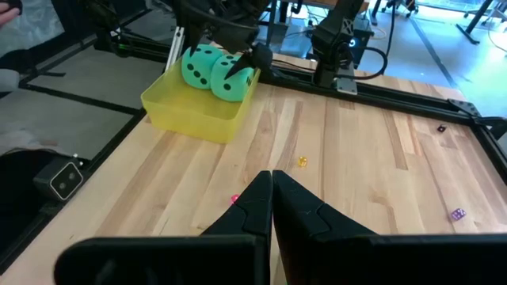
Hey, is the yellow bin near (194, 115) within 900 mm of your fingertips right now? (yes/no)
Yes.
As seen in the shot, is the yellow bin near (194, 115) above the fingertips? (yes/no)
Yes.
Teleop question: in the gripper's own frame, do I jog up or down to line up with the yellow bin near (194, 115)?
Down.
